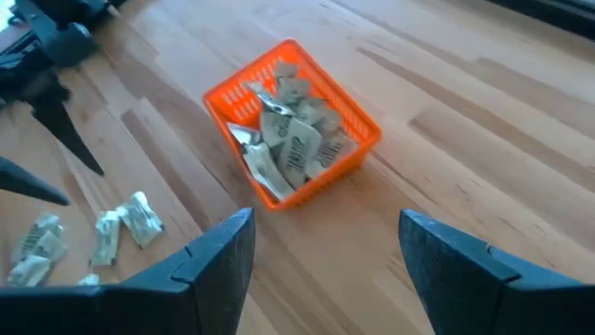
What is the vertical displacement of the orange bin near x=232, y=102 from the gripper axis in the gripper frame? A rough figure will do.
Up 8 mm.
Relative to the TCP, is the orange bin off to the right? (Y/N)
N.
how much further does the gripper need to advance to be level with the orange bin
A rough figure will do.
Around 234 mm.
